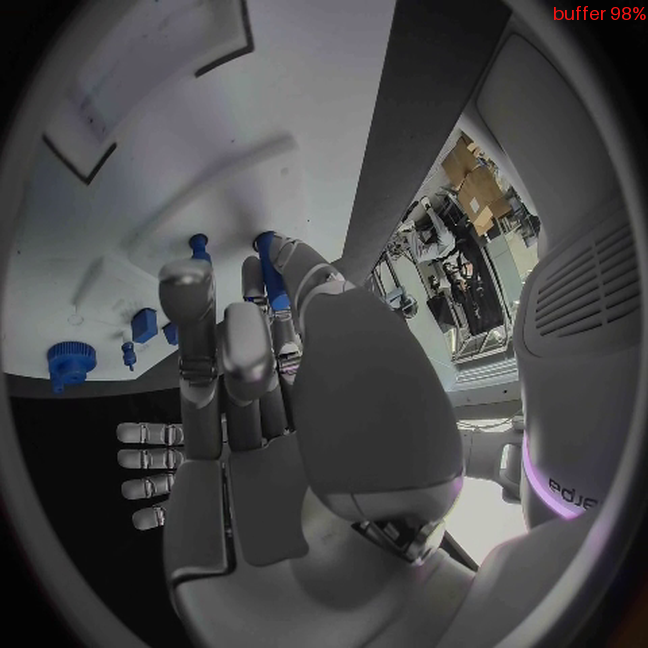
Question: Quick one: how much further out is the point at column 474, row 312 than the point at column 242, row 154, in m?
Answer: Roughly 1.97m

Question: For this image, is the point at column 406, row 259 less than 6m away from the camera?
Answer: Yes

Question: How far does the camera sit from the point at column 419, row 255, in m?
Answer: Roughly 2.18m

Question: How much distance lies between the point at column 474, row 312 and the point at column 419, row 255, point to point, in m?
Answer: Roughly 1.07m

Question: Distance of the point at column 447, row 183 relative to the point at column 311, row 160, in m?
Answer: Roughly 2.69m

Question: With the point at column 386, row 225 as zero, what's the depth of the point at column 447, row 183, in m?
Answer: Roughly 1.50m

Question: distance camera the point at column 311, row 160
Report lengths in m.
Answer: Roughly 0.09m

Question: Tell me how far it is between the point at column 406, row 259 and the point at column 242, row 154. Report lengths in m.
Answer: Roughly 3.37m

